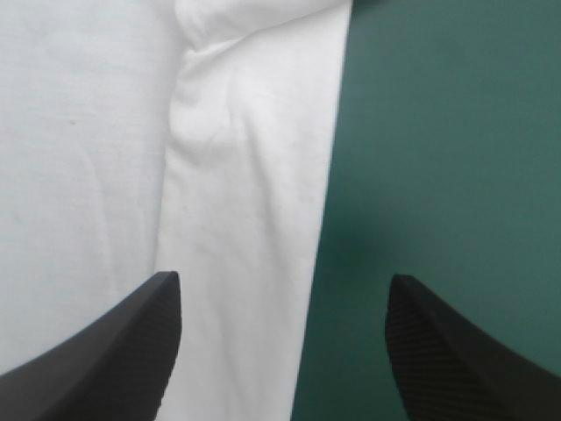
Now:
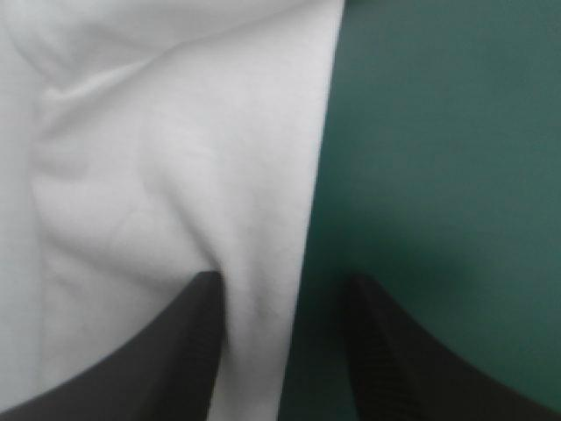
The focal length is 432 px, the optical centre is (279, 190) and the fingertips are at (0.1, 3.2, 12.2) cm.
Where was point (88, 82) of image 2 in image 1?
[210, 48]
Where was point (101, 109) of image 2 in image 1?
[211, 66]
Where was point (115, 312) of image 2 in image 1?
[203, 197]
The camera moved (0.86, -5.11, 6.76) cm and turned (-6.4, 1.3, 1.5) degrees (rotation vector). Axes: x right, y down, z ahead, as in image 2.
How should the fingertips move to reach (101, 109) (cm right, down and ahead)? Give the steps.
Match in image 1: (211, 66)
Lens distortion: small
Corrected for the turn = (211, 66) rotated by (6.4, -1.3, -1.5) degrees = (194, 13)
Disparity in y = 13 - 109 = -96 px
Pixels from centre = 13 - 190 = -177 px
Depth = (focal length * move down - pixels from centre * move ahead) / disparity = (432 * (-5.11) - (-177) * 6.76) / (-96) = (-2207.52 - (-1196.52)) / (-96) = -1011 / (-96) = 10.5 cm
Right of the camera = (x - centre x) * depth / focal length = (101 - 279) * 10.5 / 432 = -4.3 cm
Down from the camera = (y - centre y) * depth / focal length = (109 - 190) * 10.5 / 432 = -2.0 cm
From the fingertips = (right, down, depth) - fingertips = (-4.3, -2.0, 10.5) - (0.1, 3.2, 12.2) = (-4.4, -5.2, -1.7) cm
Would closing now pinch that exact spot? no
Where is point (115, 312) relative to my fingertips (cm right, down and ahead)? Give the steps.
Match in image 1: (203, 197)
Lens distortion: small
Corrected for the turn = (203, 197) rotated by (6.4, -1.3, -1.5) degrees = (192, 151)
Disparity in y = 151 - 312 = -161 px
Pixels from centre = 151 - 190 = -39 px
Depth = (focal length * move down - pixels from centre * move ahead) / disparity = (432 * (-5.11) - (-39) * 6.76) / (-161) = (-2207.52 - (-263.64)) / (-161) = -1943.88 / (-161) = 12.1 cm
Right of the camera = (x - centre x) * depth / focal length = (115 - 279) * 12.1 / 432 = -4.6 cm
Down from the camera = (y - centre y) * depth / focal length = (312 - 190) * 12.1 / 432 = 3.4 cm
From the fingertips = (right, down, depth) - fingertips = (-4.6, 3.4, 12.1) - (0.1, 3.2, 12.2) = (-4.7, 0.2, -0.1) cm
Would closing now pinch that exact spot? maybe
